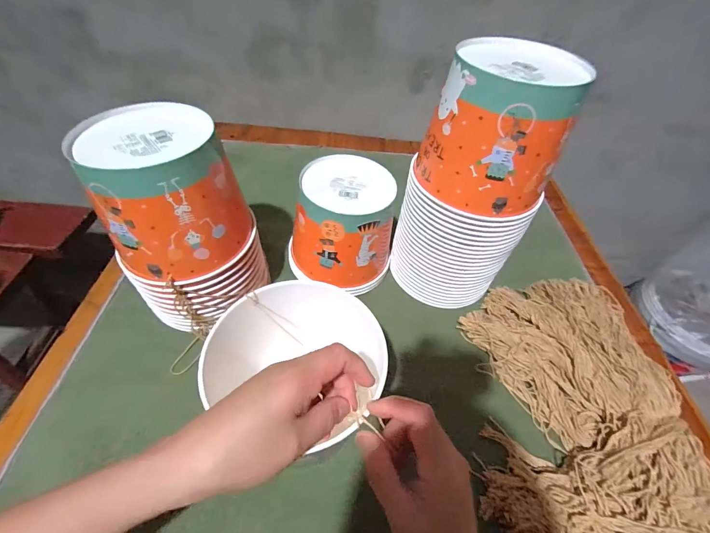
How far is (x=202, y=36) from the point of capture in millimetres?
693

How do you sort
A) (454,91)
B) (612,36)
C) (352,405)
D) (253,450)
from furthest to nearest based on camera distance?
(612,36) > (454,91) > (352,405) > (253,450)

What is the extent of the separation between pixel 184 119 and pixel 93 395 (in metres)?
0.33

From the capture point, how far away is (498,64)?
0.33m

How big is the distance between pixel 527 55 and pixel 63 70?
105.7cm

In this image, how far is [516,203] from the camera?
35.5 cm

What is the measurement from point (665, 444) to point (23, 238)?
1411 millimetres

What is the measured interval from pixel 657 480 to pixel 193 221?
51.3cm

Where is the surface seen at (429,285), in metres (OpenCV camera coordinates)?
(0.116, 0.029, 0.506)

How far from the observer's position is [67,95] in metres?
0.88

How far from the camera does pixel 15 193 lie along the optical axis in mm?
1091

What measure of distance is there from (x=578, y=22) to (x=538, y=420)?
0.84m

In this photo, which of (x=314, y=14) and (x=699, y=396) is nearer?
(x=314, y=14)

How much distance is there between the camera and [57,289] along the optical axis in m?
0.90

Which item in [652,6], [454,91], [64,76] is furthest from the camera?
[64,76]

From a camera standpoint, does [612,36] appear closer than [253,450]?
No

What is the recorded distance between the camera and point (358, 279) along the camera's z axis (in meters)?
0.48

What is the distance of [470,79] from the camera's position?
29.9 cm

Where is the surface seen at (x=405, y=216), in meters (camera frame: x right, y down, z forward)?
(0.075, -0.075, 0.483)

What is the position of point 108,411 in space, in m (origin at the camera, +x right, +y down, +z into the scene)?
(-0.276, 0.162, 0.363)

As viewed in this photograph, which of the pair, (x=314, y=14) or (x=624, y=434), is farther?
(x=314, y=14)

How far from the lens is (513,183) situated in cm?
33.5

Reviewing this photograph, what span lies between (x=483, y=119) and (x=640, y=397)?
1.127ft
